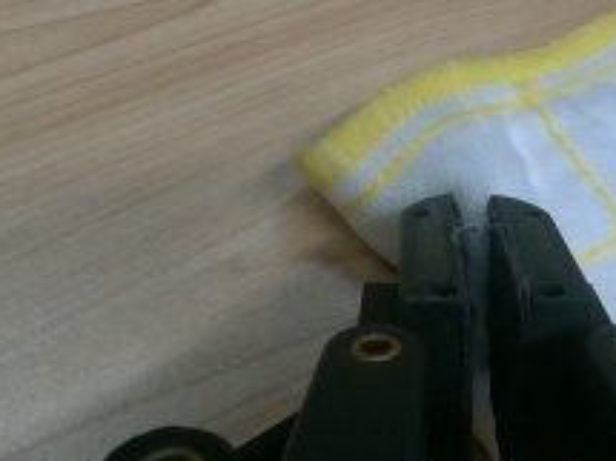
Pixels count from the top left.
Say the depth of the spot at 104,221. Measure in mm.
Roughly 112 mm from the viewpoint.
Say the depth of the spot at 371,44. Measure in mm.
Roughly 137 mm from the viewpoint.
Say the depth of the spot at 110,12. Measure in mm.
Roughly 132 mm from the viewpoint.
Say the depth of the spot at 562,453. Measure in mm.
Roughly 73 mm from the viewpoint.
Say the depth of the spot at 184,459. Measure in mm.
Roughly 63 mm from the viewpoint.
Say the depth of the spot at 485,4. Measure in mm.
Roughly 147 mm from the viewpoint.
